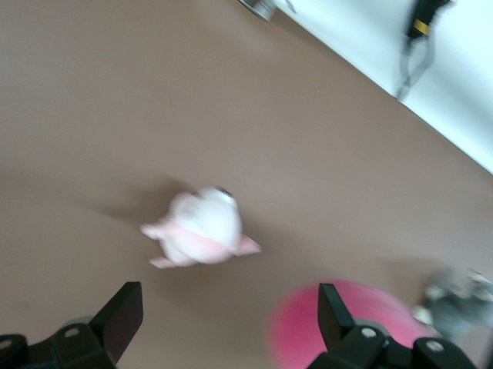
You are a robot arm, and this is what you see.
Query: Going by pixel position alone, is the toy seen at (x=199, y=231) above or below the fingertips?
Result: above
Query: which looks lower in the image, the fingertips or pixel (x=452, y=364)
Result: pixel (x=452, y=364)
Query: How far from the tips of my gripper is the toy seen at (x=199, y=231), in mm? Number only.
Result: 249
